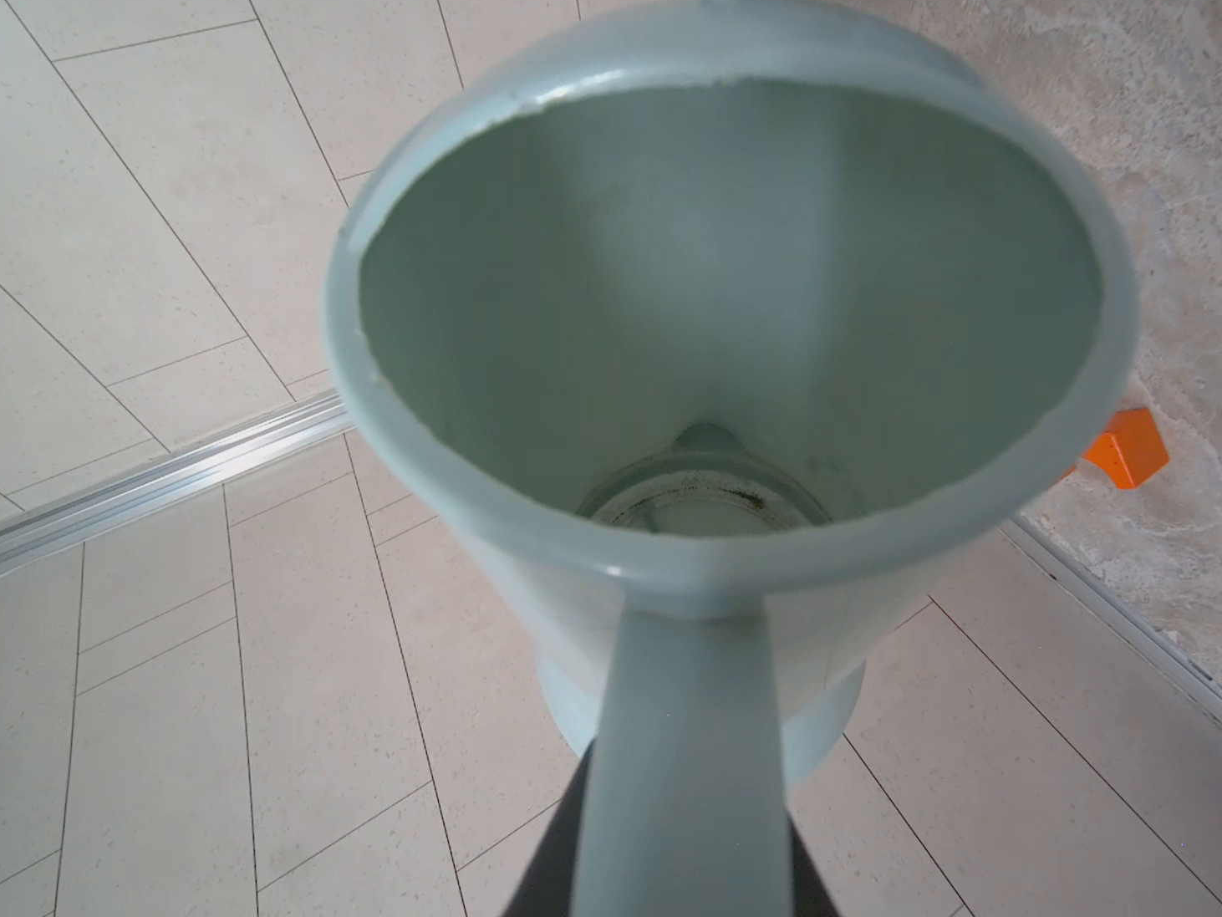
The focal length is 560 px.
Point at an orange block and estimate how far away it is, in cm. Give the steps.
Position in the image: (1127, 448)
Edge pixels: (1108, 476), (1154, 423)
Apparent size = sqrt((1154 - 1108)^2 + (476 - 423)^2) = 70 px
Physical size ≈ 3.7 cm
Depth = focal length * physical size / apparent size = 560 * 3.7 / 70 = 29.6 cm
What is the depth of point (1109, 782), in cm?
34.8
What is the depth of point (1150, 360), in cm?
27.6
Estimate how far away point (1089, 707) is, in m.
0.374
